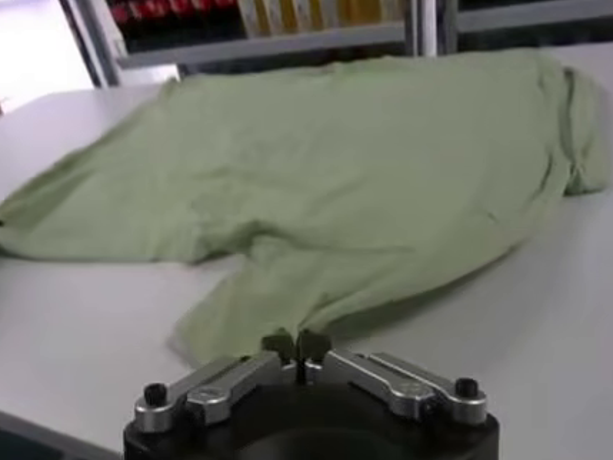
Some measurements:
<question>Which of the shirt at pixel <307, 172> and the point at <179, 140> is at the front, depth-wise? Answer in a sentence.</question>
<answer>Between the shirt at pixel <307, 172> and the point at <179, 140>, the one closer to the camera is the shirt at pixel <307, 172>.</answer>
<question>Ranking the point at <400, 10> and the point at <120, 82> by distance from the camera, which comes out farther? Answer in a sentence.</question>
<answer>Of the point at <400, 10> and the point at <120, 82>, the more remote from the camera is the point at <120, 82>.</answer>
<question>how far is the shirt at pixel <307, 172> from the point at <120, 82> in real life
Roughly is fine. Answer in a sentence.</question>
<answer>A straight line from the point at <120, 82> to the shirt at pixel <307, 172> would be 2.13 meters long.</answer>
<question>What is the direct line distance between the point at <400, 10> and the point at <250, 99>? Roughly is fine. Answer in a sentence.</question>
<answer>Taking depth into account, the point at <400, 10> and the point at <250, 99> are 0.63 meters apart.</answer>
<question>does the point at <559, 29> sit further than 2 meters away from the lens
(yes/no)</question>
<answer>No</answer>
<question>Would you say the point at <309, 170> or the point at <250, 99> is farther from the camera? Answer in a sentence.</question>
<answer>When the point at <309, 170> and the point at <250, 99> are compared by camera distance, the farther is the point at <250, 99>.</answer>
